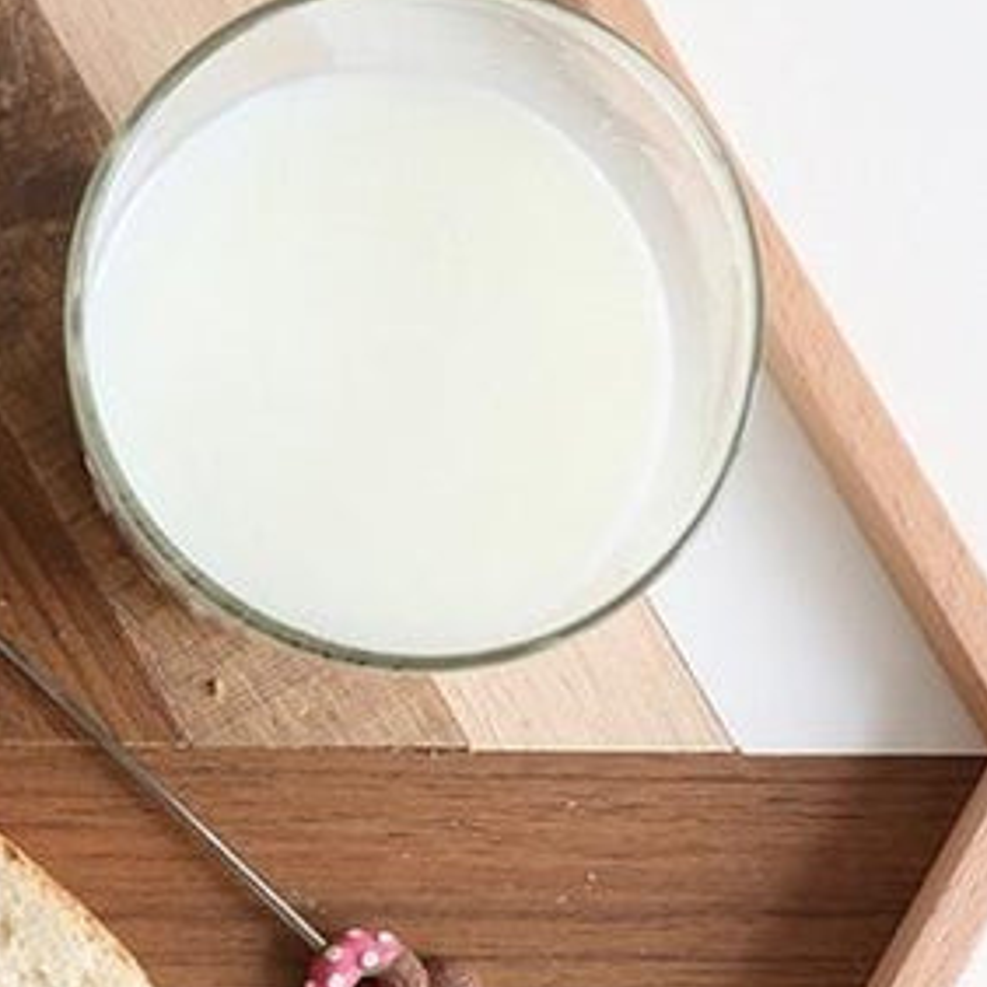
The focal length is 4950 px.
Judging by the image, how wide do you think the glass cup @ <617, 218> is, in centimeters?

9.6 cm

